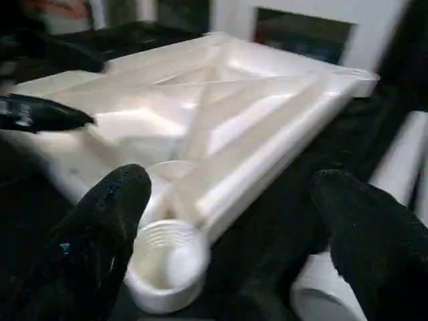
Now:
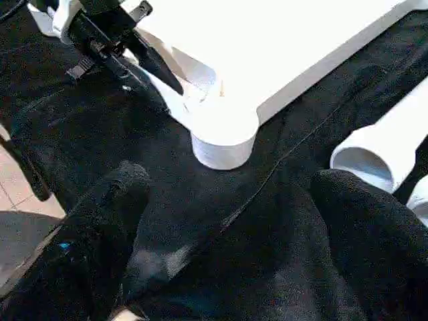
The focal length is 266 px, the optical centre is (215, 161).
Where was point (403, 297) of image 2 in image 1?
on the gripper
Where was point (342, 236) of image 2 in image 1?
on the gripper
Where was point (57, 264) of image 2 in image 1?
on the gripper
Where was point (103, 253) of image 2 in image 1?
on the gripper
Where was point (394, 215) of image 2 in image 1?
on the gripper
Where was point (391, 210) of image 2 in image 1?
on the gripper
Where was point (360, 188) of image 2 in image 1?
on the gripper
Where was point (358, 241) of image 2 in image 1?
on the gripper
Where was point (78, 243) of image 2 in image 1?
on the gripper
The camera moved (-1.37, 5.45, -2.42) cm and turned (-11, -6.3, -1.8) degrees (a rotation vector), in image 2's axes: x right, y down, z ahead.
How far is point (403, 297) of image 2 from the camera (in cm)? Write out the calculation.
Same point in image 1: it moves with the camera, so can't triangulate
Depth by eye: about 6.0 cm
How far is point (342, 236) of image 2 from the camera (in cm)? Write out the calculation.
Same point in image 1: it moves with the camera, so can't triangulate
Depth by eye: about 8.4 cm
